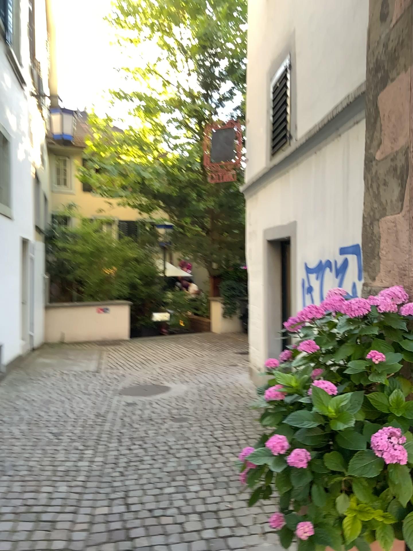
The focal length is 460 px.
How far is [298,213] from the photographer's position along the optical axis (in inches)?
184

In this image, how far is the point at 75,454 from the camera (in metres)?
3.67

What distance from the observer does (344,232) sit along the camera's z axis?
11.5ft

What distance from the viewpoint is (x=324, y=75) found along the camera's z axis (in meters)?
3.92

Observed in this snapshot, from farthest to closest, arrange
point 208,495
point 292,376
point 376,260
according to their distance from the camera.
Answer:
point 208,495 → point 376,260 → point 292,376

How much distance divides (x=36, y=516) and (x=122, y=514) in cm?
50

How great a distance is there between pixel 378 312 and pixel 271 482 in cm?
80

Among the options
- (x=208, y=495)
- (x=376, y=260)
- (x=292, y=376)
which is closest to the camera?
(x=292, y=376)

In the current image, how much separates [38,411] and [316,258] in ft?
10.6

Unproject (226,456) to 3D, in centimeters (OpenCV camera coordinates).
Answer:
(16, 145, 358)

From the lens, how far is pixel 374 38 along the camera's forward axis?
2.27 meters

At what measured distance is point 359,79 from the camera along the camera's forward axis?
314 centimetres

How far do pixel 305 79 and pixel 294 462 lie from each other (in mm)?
3872

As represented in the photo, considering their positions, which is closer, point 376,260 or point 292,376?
point 292,376

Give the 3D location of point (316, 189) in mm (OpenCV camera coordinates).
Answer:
(995, -720, 4137)

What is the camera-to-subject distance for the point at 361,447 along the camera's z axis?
5.22 ft

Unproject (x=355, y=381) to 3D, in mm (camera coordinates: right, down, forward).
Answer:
(558, 417, 1719)

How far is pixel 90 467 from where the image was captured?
11.2 feet

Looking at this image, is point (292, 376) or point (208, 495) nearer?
point (292, 376)

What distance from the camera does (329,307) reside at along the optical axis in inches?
73.8

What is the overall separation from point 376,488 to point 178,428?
2927 mm

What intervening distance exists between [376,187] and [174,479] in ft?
7.60
